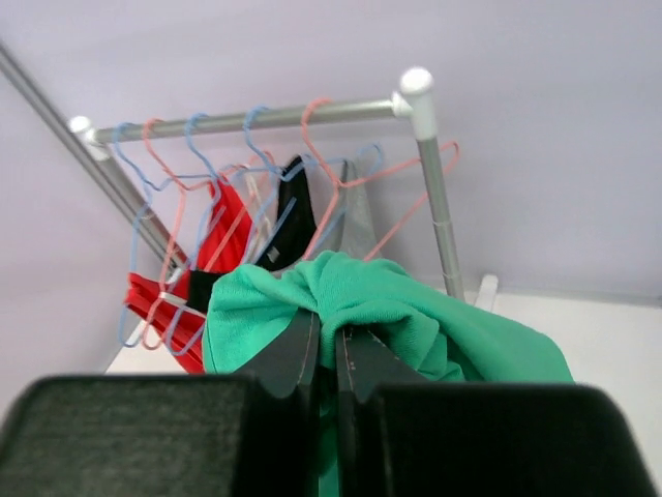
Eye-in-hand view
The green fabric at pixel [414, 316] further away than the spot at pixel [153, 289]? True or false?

False

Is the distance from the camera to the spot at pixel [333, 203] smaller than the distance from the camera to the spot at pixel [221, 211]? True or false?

True

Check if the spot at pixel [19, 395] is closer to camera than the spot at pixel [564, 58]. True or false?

False

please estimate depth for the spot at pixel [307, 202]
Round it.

About 70 centimetres

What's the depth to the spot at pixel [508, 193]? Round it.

About 66 centimetres

